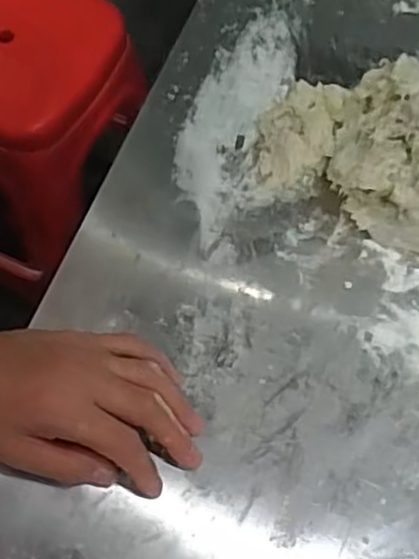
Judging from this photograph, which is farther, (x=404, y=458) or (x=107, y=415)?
(x=404, y=458)

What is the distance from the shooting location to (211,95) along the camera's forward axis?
55.9 cm

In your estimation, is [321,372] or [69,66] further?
[69,66]

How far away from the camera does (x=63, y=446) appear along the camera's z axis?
1.271ft

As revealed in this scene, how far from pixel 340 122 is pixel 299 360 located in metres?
0.189

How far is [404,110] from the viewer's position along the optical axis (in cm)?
47.7

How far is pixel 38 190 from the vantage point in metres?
0.951

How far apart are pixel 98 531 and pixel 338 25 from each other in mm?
461

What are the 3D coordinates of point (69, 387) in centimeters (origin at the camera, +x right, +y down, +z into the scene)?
(-7.9, 6.1, 38.0)

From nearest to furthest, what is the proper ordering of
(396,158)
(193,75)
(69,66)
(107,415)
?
(107,415)
(396,158)
(193,75)
(69,66)

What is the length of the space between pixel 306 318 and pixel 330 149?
0.131 m

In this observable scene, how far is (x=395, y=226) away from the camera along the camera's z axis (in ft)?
1.603

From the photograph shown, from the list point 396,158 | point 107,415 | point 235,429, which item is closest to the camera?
point 107,415

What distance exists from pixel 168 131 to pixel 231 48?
97 millimetres

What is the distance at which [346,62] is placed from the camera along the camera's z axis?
1.887ft

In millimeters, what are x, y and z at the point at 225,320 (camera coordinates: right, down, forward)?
(10, 28, 465)

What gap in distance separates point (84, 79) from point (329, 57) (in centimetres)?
57.0

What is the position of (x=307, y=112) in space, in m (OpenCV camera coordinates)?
(0.071, -0.122, 0.526)

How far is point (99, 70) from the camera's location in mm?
1057

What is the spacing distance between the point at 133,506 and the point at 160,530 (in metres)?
0.022

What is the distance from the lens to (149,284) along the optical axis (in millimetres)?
482

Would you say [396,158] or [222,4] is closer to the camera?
[396,158]

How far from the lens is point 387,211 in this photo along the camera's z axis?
49.6 cm
